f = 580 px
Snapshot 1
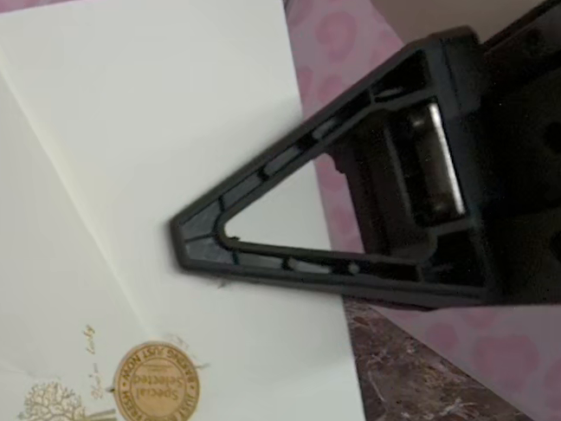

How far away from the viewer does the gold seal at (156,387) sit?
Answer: about 16.3 cm
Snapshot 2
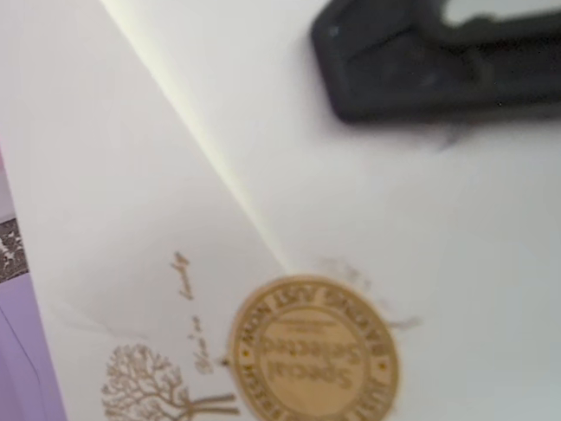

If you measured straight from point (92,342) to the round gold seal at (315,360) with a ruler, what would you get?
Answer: about 4.2 cm
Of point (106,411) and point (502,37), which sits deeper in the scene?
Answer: point (106,411)
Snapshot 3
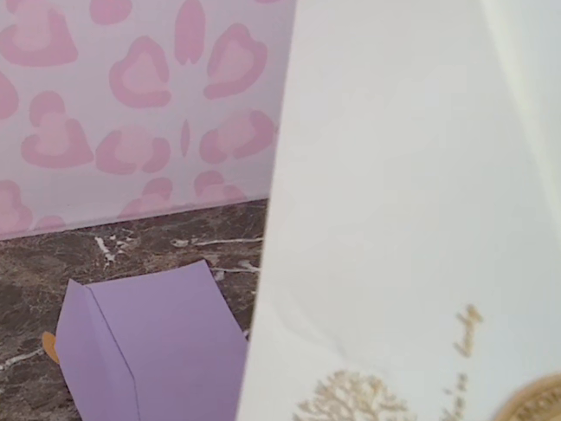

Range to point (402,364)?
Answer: about 11.0 cm
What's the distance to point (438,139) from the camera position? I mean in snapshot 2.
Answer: about 8.8 cm
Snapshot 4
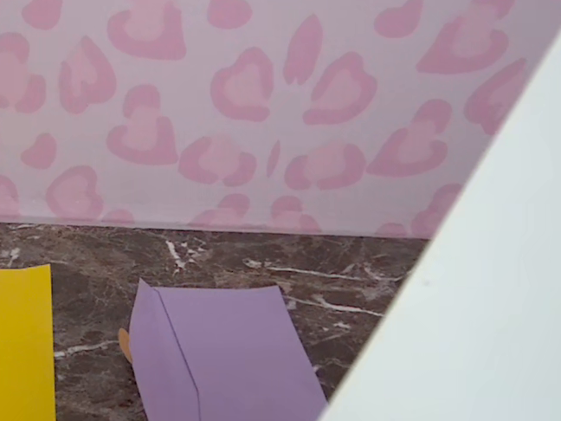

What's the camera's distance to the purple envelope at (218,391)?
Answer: about 42.6 cm
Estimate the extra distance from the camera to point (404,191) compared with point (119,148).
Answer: about 12.4 cm
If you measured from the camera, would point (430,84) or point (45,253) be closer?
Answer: point (45,253)
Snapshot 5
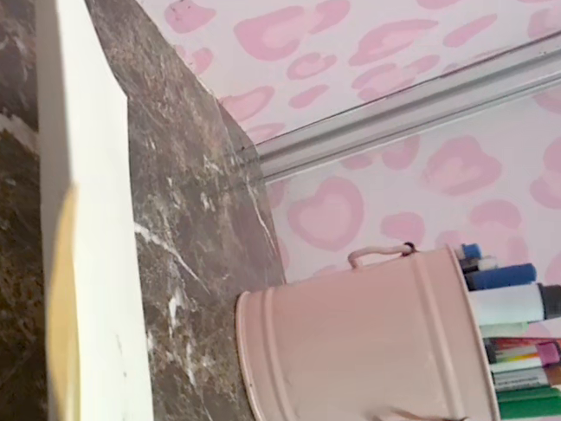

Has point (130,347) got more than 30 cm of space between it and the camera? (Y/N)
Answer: N
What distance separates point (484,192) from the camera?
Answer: about 64.4 cm
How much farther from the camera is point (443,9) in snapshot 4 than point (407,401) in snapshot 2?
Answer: 50.6 cm
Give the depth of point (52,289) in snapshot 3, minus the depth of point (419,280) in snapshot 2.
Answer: 38.8 cm
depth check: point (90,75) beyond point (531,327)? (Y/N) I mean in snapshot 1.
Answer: N
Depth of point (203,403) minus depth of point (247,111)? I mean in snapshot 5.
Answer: about -30.1 cm
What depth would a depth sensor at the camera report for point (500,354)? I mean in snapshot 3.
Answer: about 11.1 cm
